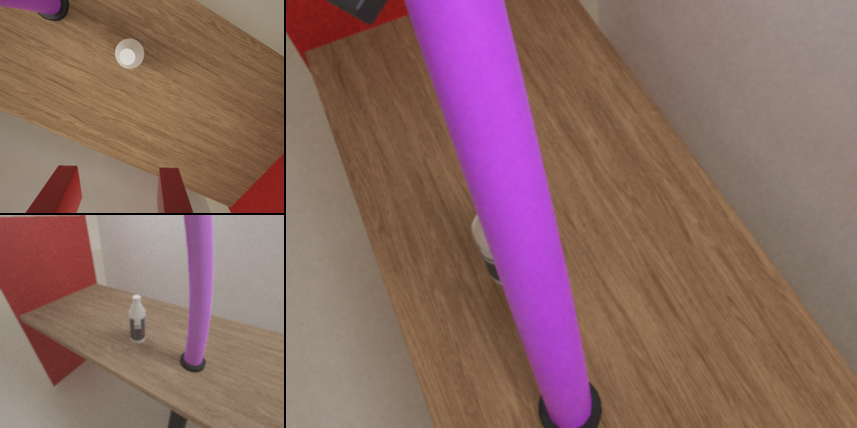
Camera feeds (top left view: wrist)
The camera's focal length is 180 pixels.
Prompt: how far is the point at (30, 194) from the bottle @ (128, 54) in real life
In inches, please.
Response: 20.7 inches

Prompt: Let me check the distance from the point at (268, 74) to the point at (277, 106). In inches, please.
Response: 4.7 inches

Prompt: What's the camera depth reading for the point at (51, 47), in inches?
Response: 20.5 inches

